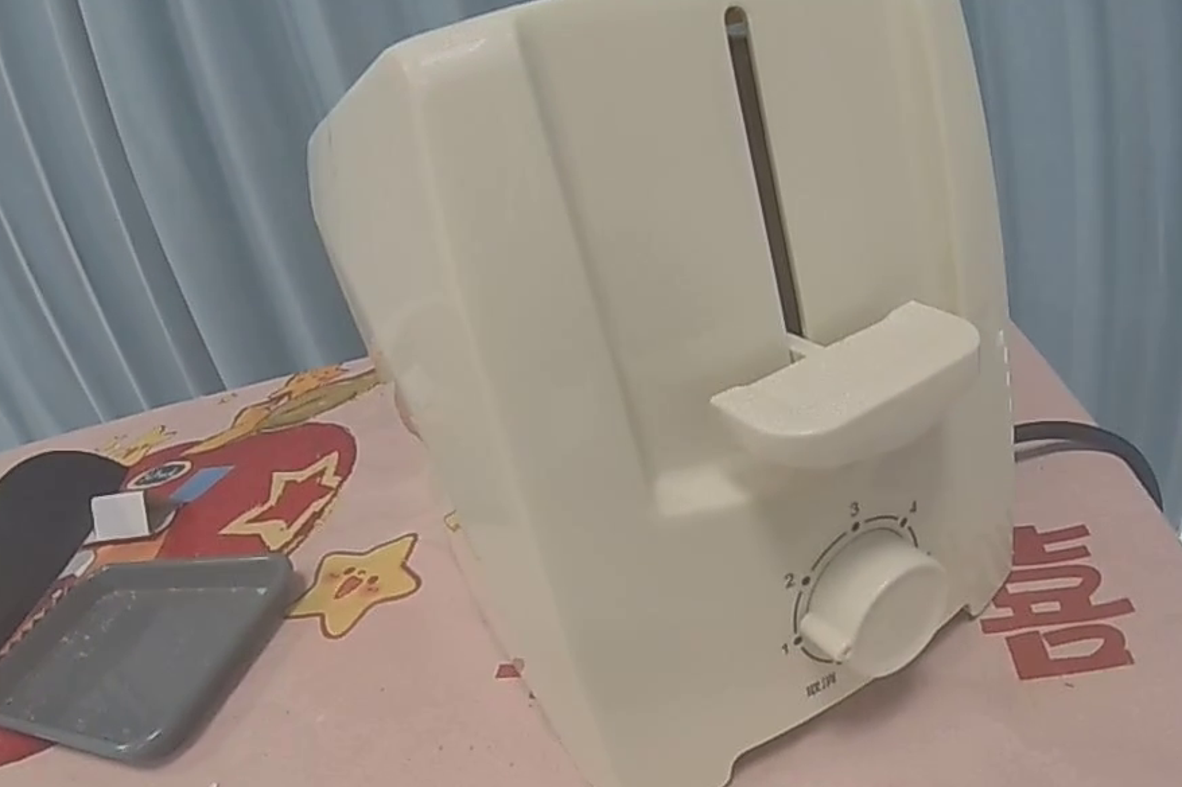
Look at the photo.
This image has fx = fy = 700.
> Suppose the round dial and a cup placed at the exact middle of the image trade positions. Which way does the round dial travel, left or right?
left
> Should a planner that only sees the right half of the picture be able to grasp the round dial?
yes
> If an object at the centre and the small grey tray @ (x=135, y=654) were listed from left to right, would the small grey tray @ (x=135, y=654) be listed after or before the centre object?
before
